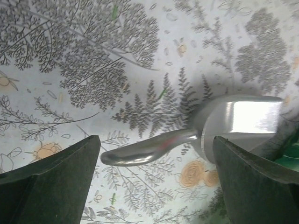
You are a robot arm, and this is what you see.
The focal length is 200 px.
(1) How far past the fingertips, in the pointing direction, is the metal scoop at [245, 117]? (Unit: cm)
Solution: approx. 6.9 centimeters
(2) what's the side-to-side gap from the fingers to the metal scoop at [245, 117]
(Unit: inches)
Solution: 4.1 inches right
